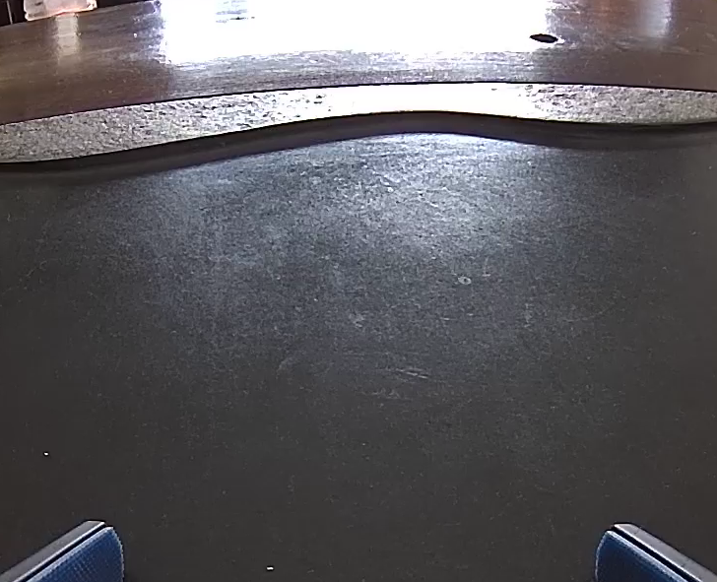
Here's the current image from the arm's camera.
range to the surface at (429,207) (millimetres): 279
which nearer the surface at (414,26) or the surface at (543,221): surface at (543,221)
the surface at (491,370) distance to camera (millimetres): 207
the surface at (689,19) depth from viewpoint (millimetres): 515
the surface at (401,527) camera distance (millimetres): 165
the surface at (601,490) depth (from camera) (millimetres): 171
